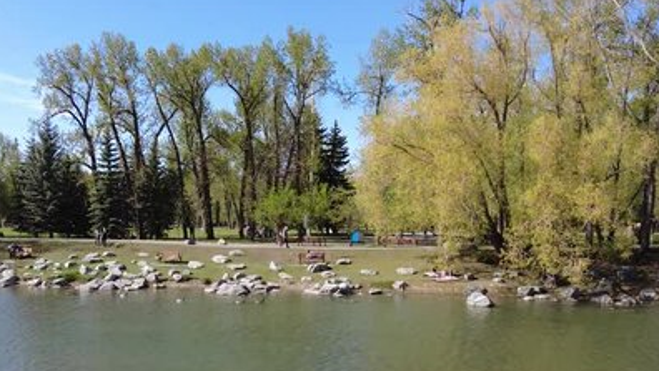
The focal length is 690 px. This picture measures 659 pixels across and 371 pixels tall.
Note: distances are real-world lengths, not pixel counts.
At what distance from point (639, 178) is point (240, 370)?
2724 centimetres

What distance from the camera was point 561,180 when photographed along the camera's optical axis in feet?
107

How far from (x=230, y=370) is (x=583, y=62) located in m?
26.2

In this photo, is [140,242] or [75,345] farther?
[140,242]

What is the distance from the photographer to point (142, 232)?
56.7 m

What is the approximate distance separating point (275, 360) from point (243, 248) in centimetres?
2402

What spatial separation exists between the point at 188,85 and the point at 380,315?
35.0m

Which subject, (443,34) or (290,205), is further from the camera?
(290,205)

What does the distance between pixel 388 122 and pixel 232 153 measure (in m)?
32.9

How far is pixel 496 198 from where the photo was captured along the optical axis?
35.1 metres

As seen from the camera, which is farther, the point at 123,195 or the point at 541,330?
the point at 123,195

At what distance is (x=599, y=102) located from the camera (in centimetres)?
3589

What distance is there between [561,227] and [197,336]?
18741mm

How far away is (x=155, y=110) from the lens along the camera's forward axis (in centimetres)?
5830

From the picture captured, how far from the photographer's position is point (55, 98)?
55.7 meters

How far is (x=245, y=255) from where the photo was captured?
41.3 meters

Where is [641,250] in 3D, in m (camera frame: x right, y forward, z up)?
(16.37, 36.99, -3.46)

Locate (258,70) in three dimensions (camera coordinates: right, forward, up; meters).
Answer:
(-5.64, 54.58, 9.04)

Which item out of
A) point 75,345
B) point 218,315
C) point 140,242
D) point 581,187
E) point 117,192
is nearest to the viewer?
point 75,345

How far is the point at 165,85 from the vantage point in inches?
2213

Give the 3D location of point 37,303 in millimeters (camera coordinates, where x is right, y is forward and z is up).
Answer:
(-13067, 29673, -5271)

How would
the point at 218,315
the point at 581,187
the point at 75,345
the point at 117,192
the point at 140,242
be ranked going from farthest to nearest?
the point at 117,192, the point at 140,242, the point at 581,187, the point at 218,315, the point at 75,345

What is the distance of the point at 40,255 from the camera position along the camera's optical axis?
43.1 m
